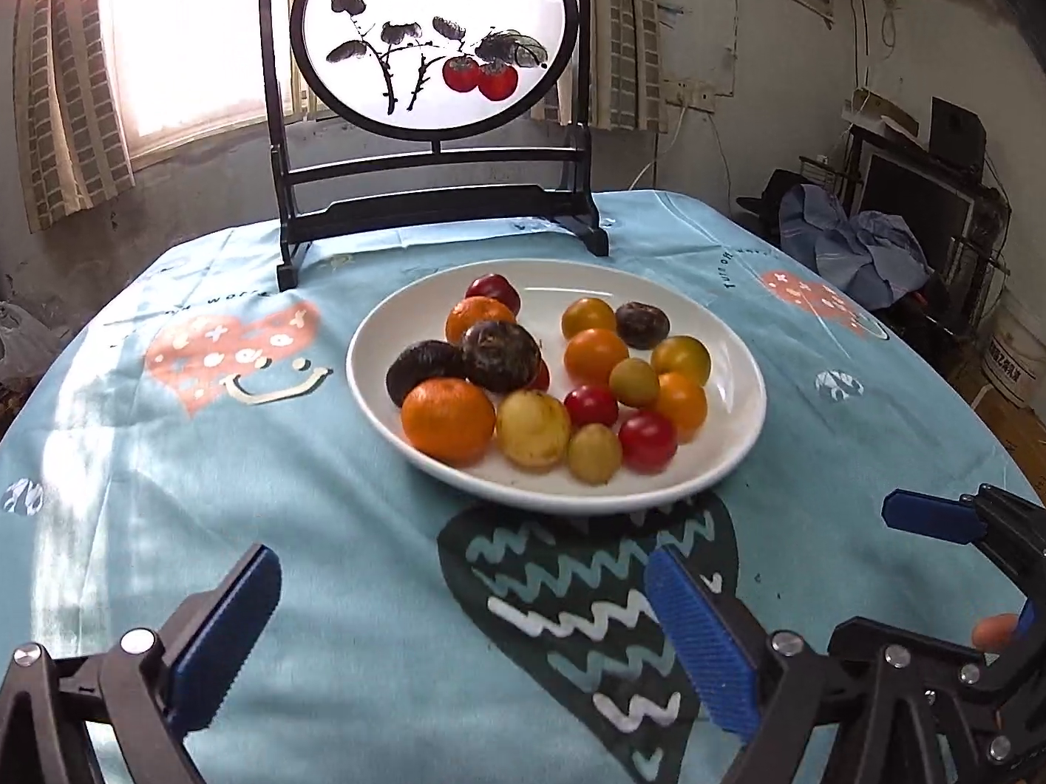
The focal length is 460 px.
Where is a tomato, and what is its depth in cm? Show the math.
Location: (647, 437)
Edges: (648, 412), (648, 474)
Span in pixels = 474 - 412 = 62 px
Physical span: about 3.0 cm
Depth = focal length * physical span / span in pixels = 460 * 3.0 / 62 = 22.3 cm
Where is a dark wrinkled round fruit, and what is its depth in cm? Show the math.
Location: (500, 354)
Edges: (463, 357), (541, 357)
Span in pixels = 541 - 463 = 78 px
Physical span: about 4.0 cm
Depth = focal length * physical span / span in pixels = 460 * 4.0 / 78 = 23.6 cm
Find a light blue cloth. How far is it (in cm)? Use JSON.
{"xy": [377, 737], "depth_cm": 13.5}
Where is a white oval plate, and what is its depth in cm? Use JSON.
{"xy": [409, 317], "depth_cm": 31.7}
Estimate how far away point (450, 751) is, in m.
0.131
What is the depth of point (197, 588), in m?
0.177
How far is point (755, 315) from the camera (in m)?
0.343
